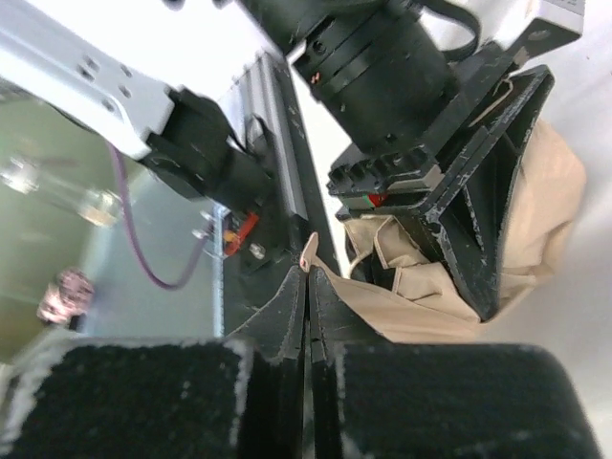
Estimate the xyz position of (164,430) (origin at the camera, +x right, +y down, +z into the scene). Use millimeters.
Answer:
(-11, 16, 29)

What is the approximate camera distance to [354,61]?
0.519ft

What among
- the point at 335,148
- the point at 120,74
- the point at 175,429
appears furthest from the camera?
the point at 335,148

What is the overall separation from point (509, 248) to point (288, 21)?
15.5cm

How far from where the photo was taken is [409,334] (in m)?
0.175

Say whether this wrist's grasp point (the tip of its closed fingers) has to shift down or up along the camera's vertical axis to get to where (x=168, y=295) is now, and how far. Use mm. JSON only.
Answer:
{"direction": "down", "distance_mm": 82}

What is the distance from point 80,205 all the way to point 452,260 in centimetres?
78.7

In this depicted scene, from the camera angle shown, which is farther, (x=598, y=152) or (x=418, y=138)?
(x=598, y=152)

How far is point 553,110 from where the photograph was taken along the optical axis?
0.272m

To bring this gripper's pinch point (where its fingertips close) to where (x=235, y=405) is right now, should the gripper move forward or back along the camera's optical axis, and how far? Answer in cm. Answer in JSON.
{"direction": "back", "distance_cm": 11.8}

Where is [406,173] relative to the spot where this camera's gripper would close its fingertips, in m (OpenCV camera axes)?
(0.046, -0.041, 0.011)

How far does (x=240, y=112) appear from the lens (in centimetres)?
63.3

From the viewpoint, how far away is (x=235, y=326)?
1.318 ft

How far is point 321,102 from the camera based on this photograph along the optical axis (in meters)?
0.175

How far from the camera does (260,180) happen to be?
17.06 inches

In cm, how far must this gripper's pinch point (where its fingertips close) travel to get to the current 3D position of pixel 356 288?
2.8

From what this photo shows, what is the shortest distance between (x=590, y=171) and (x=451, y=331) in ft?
0.500

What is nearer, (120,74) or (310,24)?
(310,24)

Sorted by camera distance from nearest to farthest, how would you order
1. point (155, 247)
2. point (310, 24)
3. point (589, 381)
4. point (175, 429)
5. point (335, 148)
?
point (175, 429)
point (310, 24)
point (589, 381)
point (335, 148)
point (155, 247)

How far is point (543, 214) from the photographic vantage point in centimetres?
19.5

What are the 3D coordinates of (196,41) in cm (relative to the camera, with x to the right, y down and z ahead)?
(-17.5, -30.6, 61.1)

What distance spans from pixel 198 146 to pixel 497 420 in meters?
0.366

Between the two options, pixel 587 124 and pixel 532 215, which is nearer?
pixel 532 215

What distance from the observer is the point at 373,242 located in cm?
18.5

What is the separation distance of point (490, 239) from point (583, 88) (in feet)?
0.553

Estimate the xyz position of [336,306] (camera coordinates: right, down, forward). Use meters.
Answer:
(0.009, 0.021, 0.099)

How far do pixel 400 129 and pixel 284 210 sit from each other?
0.253m
